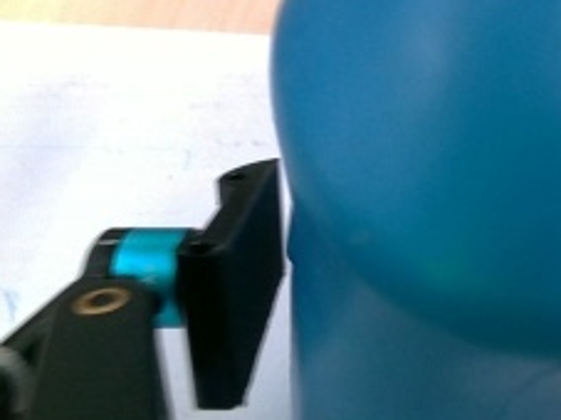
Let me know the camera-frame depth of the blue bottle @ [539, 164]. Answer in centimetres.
4.8
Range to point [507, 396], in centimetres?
6.4
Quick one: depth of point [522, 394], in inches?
2.5
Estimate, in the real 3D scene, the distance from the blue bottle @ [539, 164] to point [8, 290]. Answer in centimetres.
22.3
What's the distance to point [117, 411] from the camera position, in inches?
2.3
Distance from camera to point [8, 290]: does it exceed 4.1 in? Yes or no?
Yes.
